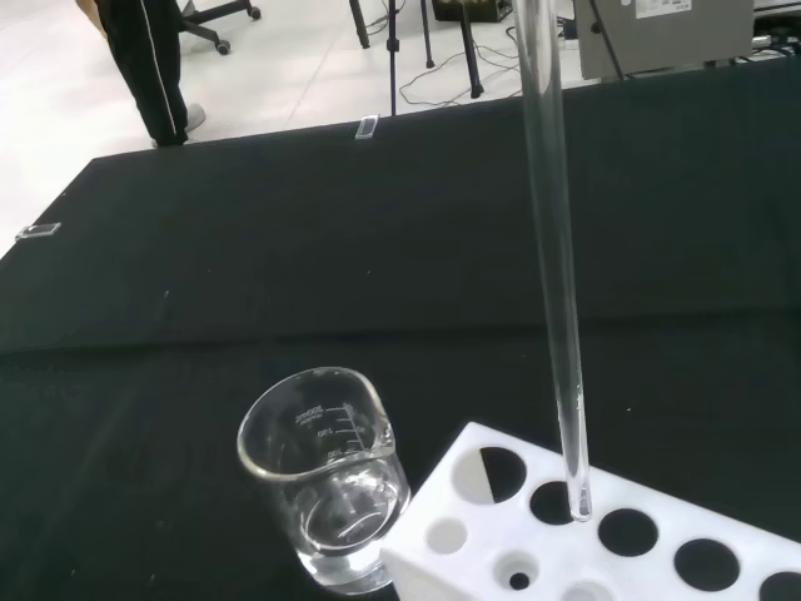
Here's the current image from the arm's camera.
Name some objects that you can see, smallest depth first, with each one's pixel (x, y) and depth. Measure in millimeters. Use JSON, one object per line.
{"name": "glass beaker", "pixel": [321, 441], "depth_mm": 404}
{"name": "black tripod", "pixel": [392, 41], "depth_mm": 1905}
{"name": "gray metal box", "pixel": [645, 35], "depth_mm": 2101}
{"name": "black tripod", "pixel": [477, 89], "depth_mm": 2503}

